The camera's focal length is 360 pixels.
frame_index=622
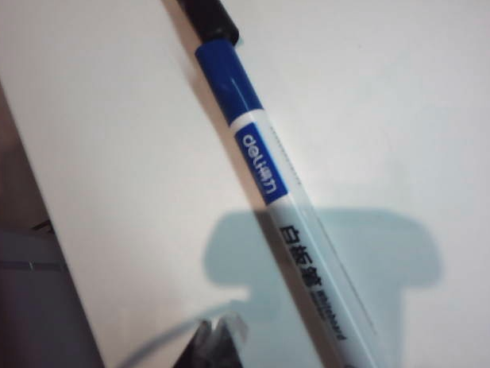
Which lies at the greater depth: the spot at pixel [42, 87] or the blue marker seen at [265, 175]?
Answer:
the spot at pixel [42, 87]
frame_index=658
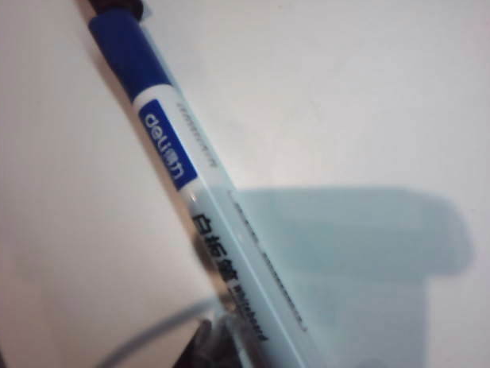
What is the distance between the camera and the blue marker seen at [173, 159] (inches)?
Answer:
4.2in
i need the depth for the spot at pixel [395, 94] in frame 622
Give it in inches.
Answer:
5.4in
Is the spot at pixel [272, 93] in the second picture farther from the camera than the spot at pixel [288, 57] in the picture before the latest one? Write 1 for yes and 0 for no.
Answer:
0
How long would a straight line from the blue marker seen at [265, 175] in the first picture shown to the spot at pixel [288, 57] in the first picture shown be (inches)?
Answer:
2.1in
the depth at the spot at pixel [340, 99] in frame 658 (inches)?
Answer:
4.6in
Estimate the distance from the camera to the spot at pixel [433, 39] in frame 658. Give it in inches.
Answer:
4.6in
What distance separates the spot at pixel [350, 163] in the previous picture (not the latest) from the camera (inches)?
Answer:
5.3in
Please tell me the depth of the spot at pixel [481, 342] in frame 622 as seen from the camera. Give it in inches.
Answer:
4.8in
